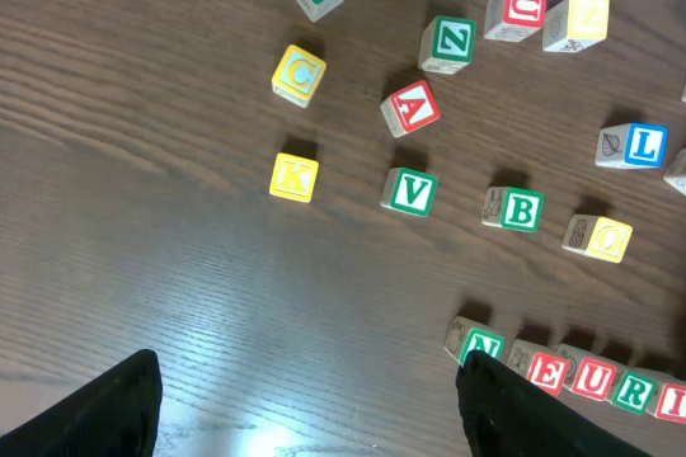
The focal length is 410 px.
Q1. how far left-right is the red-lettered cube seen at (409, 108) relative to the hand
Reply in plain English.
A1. I need to move sideways to line up with the red-lettered cube seen at (409, 108), and the move is 7.3 centimeters to the right.

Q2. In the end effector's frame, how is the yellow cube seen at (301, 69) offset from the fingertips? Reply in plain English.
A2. The fingertips will meet the yellow cube seen at (301, 69) after a gripper-frame move of 0.3 centimeters to the left, 4.6 centimeters up and 23.5 centimeters forward.

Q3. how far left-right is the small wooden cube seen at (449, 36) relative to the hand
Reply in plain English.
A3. I need to move sideways to line up with the small wooden cube seen at (449, 36), and the move is 10.1 centimeters to the right.

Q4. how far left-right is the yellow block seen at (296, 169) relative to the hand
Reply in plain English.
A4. I need to move sideways to line up with the yellow block seen at (296, 169), and the move is 0.7 centimeters to the left.

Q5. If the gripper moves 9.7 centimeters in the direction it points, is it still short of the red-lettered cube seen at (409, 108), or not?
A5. yes

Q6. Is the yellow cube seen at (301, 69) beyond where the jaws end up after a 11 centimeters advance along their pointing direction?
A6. yes

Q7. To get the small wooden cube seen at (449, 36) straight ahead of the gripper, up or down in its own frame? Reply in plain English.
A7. To aim directly at the small wooden cube seen at (449, 36), the end effector must shift, in its own frame, up.

